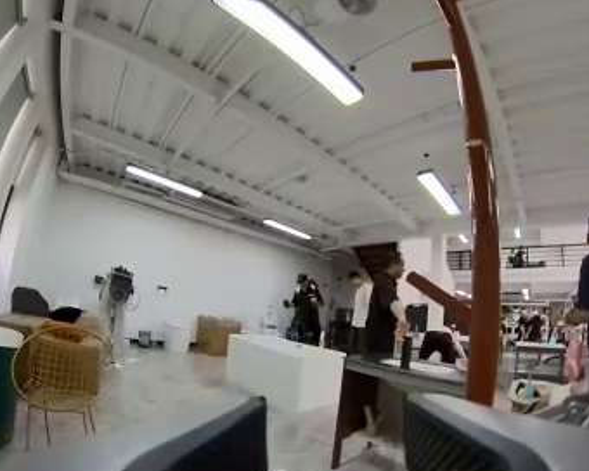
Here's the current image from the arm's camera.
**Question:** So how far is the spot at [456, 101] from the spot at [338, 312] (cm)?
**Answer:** 387.0 centimeters.

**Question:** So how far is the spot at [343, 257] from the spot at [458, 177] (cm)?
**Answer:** 270.6 centimeters.

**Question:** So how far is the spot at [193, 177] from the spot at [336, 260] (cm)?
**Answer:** 302.3 centimeters.

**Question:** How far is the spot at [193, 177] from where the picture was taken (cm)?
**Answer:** 372.1 centimeters.

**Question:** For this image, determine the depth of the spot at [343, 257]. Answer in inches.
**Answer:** 200.9 inches.

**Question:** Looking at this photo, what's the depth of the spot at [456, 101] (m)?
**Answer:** 1.895 meters.

